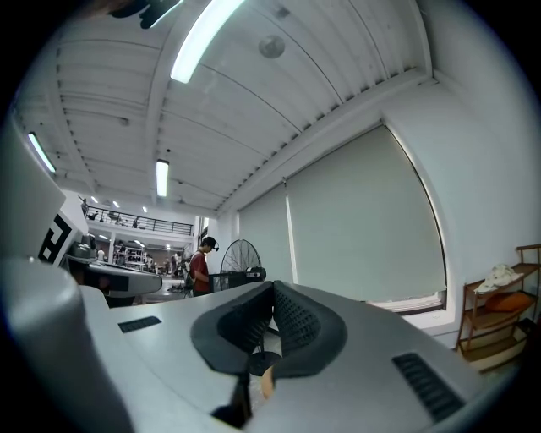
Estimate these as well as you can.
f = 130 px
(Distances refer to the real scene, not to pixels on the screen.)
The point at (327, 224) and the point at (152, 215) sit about 35 ft from each other.
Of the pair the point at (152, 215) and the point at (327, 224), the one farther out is the point at (152, 215).
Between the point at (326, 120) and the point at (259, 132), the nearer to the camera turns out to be the point at (326, 120).
